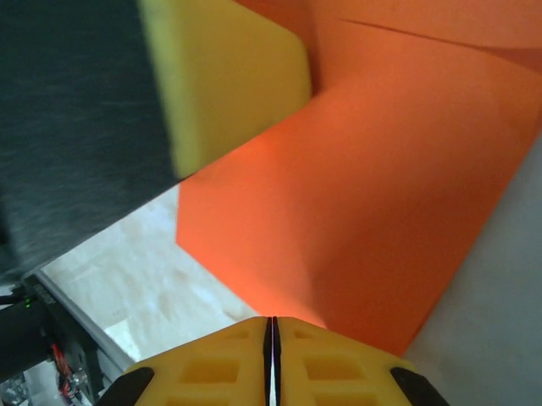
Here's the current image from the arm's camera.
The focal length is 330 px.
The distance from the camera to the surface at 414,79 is 7 cm.
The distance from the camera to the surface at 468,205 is 7 cm.
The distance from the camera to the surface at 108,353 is 25 cm.
